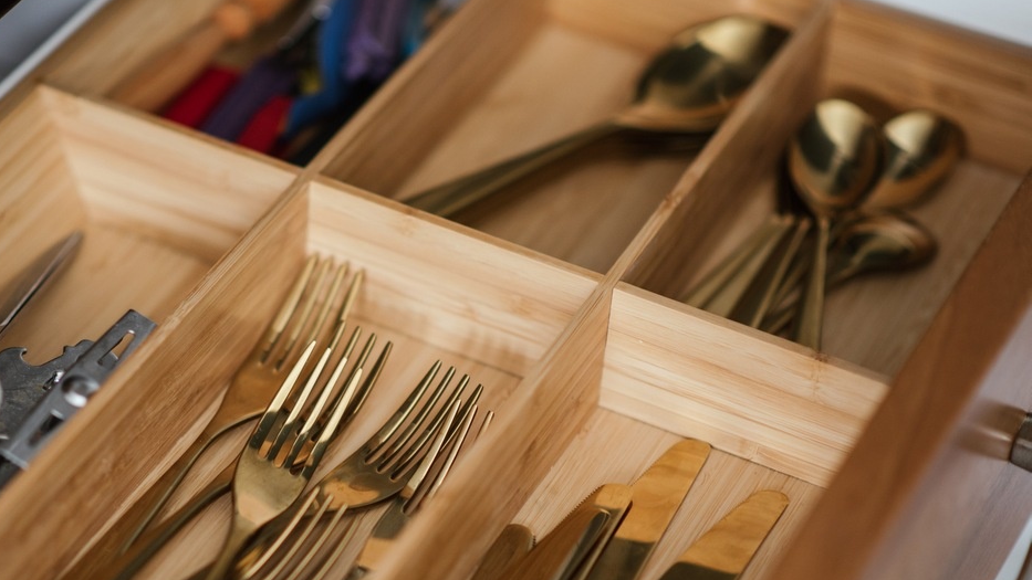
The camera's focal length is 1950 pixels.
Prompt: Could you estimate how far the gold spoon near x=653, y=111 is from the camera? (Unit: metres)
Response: 0.840 m

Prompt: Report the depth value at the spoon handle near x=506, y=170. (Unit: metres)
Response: 0.807 m

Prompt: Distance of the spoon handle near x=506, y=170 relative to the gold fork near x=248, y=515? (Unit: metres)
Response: 0.228 m

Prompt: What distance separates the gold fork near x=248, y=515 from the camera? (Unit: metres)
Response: 0.651 m

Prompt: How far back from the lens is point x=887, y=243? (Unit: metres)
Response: 0.781 m

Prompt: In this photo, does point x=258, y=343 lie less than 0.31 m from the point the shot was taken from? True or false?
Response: false

